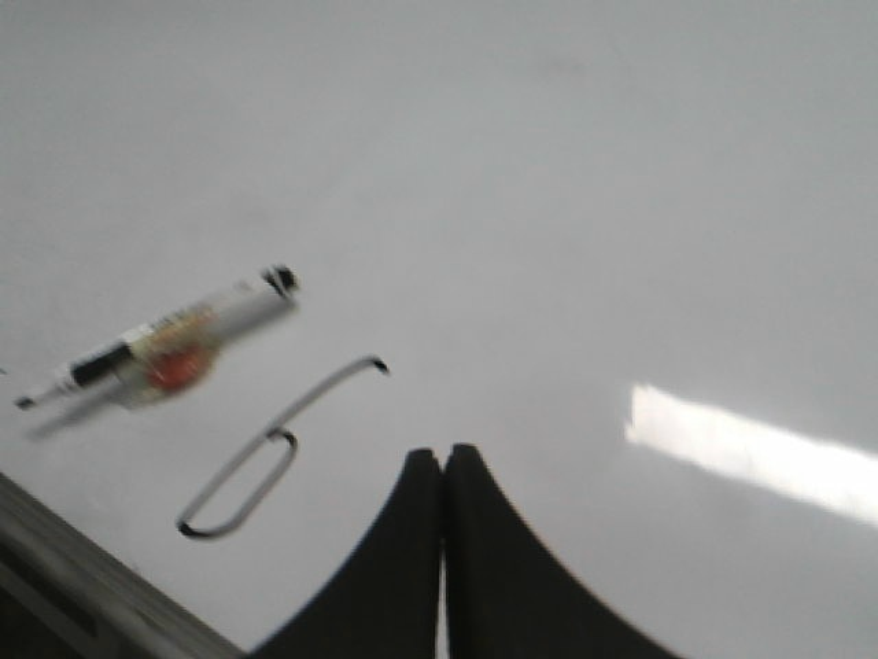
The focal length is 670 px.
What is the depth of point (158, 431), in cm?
31.5
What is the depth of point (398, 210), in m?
0.36
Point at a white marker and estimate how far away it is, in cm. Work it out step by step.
Location: (224, 315)
Endpoints: (20, 407), (296, 284)
Apparent span = √((296 - 20)² + (407 - 284)²) = 302 px
Actual span ≈ 15.3 cm
Depth = focal length · actual span / apparent span = 670 · 15.3 / 302 = 33.9 cm
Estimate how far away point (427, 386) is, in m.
0.29
